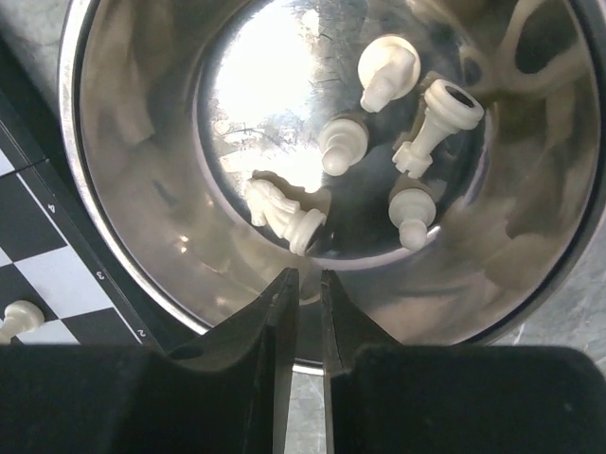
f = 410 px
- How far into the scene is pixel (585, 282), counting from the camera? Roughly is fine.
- Somewhere near 15 cm.
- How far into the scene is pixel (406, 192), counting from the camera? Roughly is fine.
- Somewhere near 14 cm.
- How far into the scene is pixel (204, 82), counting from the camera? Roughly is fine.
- Somewhere near 14 cm.
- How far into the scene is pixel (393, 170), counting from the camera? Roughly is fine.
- Somewhere near 14 cm.
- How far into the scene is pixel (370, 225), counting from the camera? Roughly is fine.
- Somewhere near 15 cm.
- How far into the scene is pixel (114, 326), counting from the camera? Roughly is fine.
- Somewhere near 18 cm.
